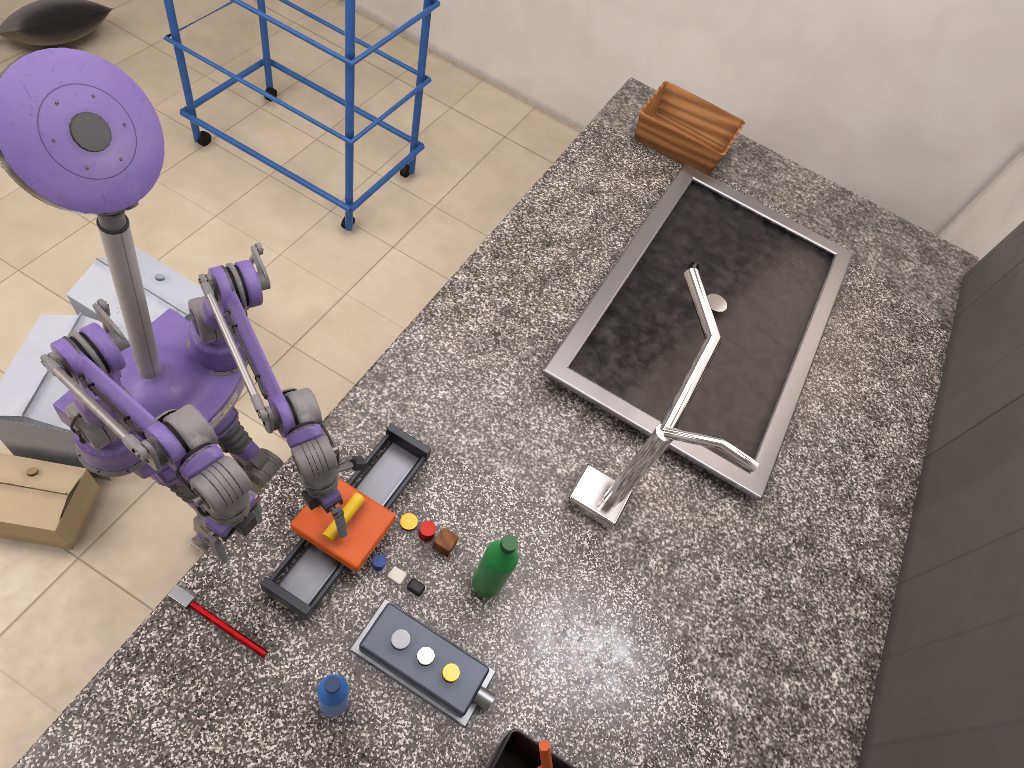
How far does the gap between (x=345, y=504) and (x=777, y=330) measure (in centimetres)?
141.8

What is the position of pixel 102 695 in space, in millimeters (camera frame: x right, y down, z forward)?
(-787, 599, 1342)

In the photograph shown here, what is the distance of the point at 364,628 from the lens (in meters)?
1.492

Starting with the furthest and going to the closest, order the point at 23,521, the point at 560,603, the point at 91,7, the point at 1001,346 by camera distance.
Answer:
1. the point at 91,7
2. the point at 23,521
3. the point at 1001,346
4. the point at 560,603

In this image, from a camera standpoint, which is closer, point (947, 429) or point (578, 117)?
point (947, 429)

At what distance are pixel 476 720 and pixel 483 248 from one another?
1.327m

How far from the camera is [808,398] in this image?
2099mm

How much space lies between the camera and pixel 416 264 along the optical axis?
10.735 ft

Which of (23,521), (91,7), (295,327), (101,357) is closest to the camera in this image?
(101,357)

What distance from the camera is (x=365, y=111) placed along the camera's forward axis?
137.27 inches

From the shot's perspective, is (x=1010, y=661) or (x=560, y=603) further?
(x=560, y=603)

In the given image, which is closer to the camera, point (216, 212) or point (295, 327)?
point (295, 327)

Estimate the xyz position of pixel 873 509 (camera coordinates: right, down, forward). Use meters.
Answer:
(0.999, 0.347, 1.929)

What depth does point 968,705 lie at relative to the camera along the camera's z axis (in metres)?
1.340

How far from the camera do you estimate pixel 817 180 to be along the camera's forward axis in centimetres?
270.3

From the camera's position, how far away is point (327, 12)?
418.9 centimetres

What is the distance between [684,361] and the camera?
2.034m

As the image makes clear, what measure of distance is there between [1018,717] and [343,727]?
1234 millimetres

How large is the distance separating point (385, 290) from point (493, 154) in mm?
1148

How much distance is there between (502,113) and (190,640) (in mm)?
3365

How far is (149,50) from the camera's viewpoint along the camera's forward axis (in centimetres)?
369.8

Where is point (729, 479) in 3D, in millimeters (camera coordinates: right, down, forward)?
(568, 250, 1825)

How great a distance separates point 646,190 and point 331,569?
1.680 meters
